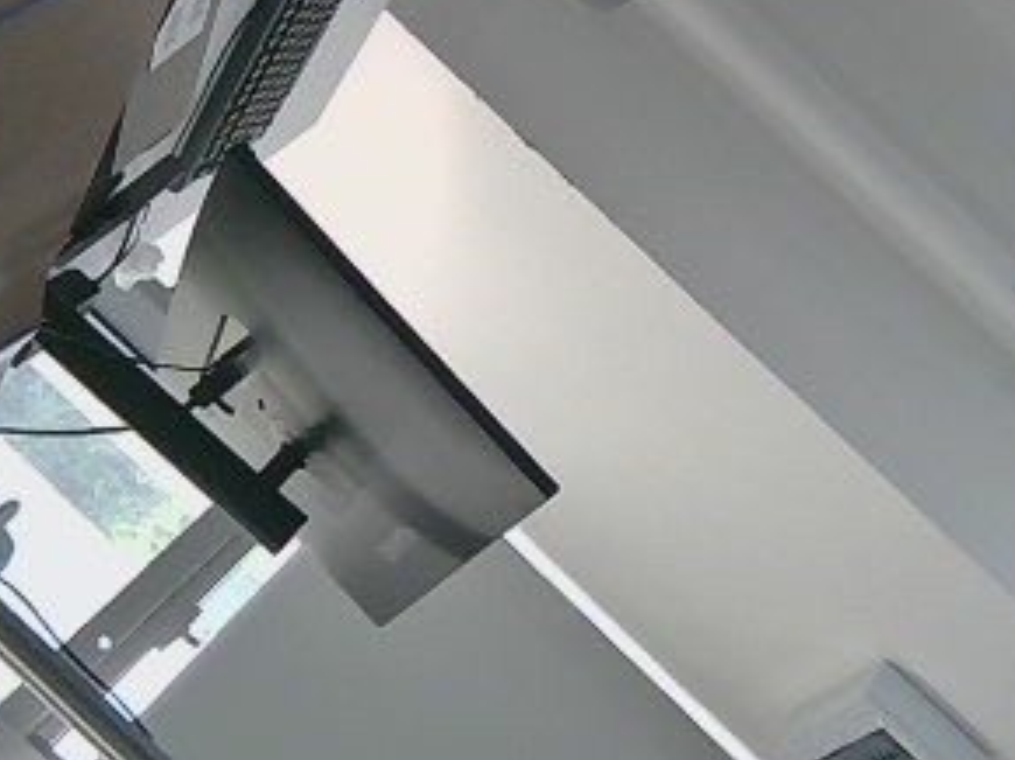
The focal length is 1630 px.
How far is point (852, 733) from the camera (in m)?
2.71
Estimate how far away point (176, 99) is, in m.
1.16
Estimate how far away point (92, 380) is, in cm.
126.2
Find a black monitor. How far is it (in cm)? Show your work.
Location: (323, 415)
Opposite edges: (179, 281), (455, 569)
Size in pixels = sqrt((455 - 179)^2 + (569 - 281)^2) = 399 px
Physical size: about 30.8 cm
Distance = focal length * physical size / size in pixels = 1630 * 30.8 / 399 = 125.8 cm
